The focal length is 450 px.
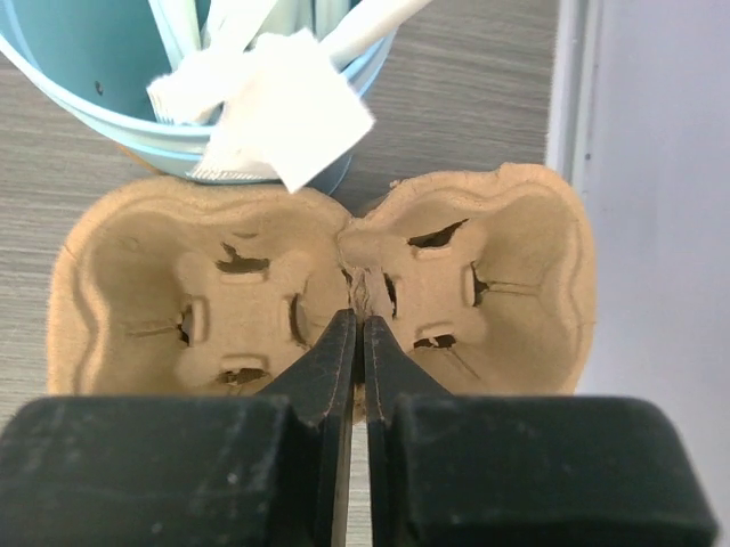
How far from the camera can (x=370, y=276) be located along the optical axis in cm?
15.5

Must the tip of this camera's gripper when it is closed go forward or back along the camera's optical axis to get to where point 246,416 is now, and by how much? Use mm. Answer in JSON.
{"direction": "back", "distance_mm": 112}

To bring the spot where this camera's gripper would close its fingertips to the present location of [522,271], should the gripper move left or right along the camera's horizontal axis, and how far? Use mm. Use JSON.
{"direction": "right", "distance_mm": 66}

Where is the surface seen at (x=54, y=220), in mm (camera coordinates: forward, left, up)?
(240, 170, 28)

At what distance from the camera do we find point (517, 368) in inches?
7.21

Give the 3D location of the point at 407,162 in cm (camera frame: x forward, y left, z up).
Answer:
(26.9, -2.5, 6.7)

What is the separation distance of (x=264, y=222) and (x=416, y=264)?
59mm

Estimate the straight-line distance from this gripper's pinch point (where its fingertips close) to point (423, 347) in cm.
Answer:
5.7

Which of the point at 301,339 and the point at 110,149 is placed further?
the point at 110,149

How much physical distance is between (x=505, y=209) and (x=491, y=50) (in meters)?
0.174

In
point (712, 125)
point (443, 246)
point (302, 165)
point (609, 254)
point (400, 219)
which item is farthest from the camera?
point (609, 254)

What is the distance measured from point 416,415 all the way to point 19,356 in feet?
0.904

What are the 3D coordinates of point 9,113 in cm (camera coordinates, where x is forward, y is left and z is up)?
(23.8, 19.2, 8.6)

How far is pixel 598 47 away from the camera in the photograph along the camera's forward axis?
0.299m

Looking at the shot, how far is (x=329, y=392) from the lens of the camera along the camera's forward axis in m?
0.084

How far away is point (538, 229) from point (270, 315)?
0.365ft

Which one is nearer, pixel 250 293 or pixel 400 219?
pixel 400 219

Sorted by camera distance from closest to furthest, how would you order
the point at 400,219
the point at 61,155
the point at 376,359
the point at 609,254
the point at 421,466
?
the point at 421,466 → the point at 376,359 → the point at 400,219 → the point at 61,155 → the point at 609,254

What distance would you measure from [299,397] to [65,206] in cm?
22.9

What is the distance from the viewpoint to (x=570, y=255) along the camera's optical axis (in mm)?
164

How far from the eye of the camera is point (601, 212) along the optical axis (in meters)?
0.286

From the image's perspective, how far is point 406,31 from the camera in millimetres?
270

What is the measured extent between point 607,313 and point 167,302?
0.244m

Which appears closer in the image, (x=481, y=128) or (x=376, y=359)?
(x=376, y=359)

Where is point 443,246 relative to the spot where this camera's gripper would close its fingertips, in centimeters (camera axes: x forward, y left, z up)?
(2.5, -3.3, 2.8)

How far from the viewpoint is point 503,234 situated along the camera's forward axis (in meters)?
0.172

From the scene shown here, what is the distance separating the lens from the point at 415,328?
0.177m
